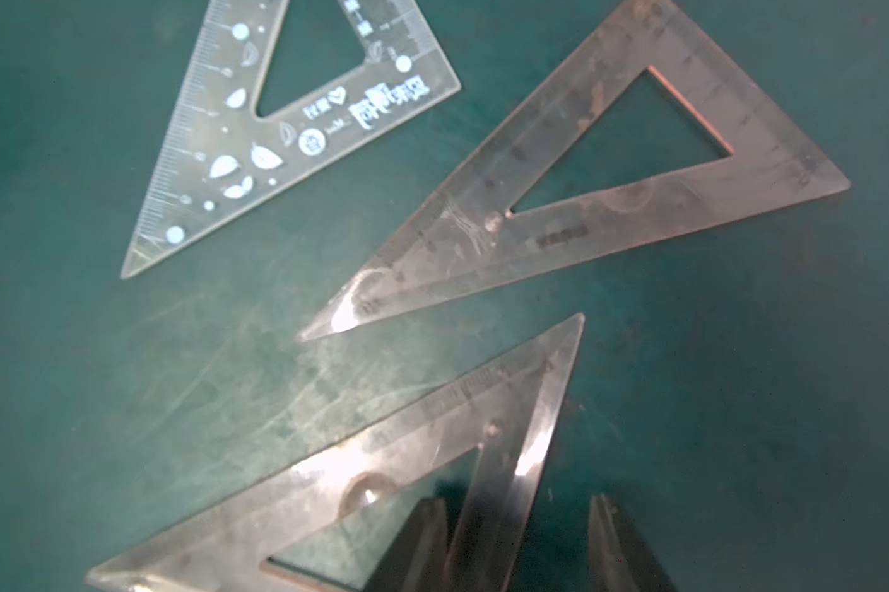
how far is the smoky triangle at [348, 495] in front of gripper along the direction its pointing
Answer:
0.8 centimetres.
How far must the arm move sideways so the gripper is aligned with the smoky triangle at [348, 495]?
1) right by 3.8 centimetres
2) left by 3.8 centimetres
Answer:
2
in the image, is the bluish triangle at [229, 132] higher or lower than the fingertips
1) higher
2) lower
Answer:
1
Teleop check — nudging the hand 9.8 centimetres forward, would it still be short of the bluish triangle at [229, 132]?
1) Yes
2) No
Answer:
2
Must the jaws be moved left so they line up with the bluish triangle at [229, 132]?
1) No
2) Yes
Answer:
2
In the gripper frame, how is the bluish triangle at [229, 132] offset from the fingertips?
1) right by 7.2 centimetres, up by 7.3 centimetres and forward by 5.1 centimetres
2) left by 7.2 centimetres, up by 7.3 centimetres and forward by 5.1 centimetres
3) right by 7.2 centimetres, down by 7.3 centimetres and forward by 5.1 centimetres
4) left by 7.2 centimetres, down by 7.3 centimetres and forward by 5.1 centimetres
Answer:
2
